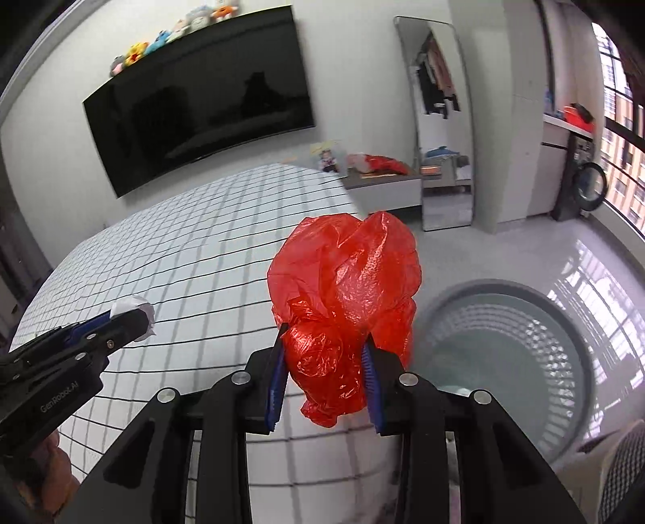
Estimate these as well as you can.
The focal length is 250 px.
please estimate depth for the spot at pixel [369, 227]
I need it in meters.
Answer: Approximately 0.11 m.
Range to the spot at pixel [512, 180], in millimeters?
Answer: Approximately 1154 mm.
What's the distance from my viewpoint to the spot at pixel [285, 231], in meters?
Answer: Approximately 0.38 m.
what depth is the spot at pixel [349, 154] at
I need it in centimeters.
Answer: Approximately 141 cm.
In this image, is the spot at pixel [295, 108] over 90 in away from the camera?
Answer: No.
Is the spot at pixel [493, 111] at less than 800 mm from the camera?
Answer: No.
